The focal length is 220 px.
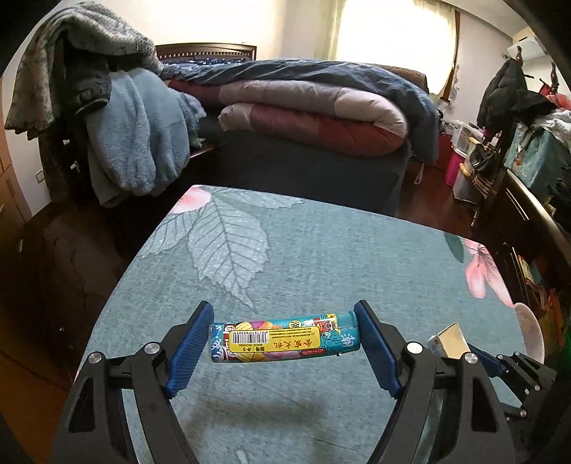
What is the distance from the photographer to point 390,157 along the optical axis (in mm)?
463

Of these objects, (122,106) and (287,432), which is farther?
(122,106)

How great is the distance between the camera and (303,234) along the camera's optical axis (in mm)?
269

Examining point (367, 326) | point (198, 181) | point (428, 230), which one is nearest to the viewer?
point (367, 326)

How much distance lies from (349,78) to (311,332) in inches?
21.68

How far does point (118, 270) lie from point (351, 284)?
0.999m

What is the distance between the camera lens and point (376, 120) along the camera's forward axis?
1.293 feet

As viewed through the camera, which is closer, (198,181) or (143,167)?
(143,167)

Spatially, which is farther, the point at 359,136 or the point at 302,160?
the point at 302,160

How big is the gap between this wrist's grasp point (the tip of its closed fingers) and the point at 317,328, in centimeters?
3.3

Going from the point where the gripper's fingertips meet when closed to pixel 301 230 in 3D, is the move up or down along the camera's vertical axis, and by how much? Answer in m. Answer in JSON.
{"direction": "up", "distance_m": 0.054}

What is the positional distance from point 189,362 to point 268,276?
0.146 meters

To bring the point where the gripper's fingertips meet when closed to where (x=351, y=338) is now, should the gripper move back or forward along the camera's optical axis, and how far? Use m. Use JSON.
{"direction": "back", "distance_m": 0.029}

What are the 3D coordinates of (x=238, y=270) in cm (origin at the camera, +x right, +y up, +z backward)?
(-4.5, -2.6, -22.3)

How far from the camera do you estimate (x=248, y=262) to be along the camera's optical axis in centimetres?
23.1

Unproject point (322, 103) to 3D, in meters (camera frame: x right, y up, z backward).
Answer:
(0.098, 0.342, -0.441)

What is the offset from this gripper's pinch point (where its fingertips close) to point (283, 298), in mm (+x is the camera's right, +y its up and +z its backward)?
(2, -15, -74)

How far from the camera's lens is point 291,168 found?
1.904 feet

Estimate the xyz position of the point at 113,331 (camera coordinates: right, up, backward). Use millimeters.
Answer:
(-163, -83, -152)

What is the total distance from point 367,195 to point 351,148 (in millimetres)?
123

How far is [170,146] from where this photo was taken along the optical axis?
469 millimetres

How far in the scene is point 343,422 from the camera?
0.402ft

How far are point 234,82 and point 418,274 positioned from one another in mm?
719

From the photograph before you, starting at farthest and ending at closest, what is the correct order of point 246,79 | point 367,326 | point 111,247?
point 111,247, point 246,79, point 367,326

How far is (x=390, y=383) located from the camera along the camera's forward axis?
2.44 inches

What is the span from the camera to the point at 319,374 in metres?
0.153

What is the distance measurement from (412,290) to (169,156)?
0.576 metres
